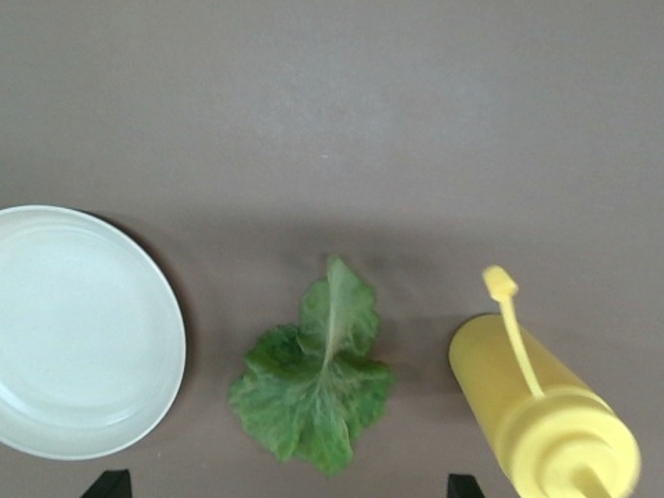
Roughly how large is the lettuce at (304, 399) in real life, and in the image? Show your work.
Actual span: about 14.0 cm
Edges: (264, 446), (378, 316)
Span in pixels = sqrt((378 - 264)^2 + (446 - 316)^2) = 173 px
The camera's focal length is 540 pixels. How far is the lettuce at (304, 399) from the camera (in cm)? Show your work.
Depth = focal length * actual span / span in pixels = 540 * 14.0 / 173 = 43.7 cm
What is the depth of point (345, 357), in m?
0.404
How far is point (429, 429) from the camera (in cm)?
43.1
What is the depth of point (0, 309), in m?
0.409
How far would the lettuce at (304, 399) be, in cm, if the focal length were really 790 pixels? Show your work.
Depth = focal length * actual span / span in pixels = 790 * 14.0 / 173 = 63.9 cm
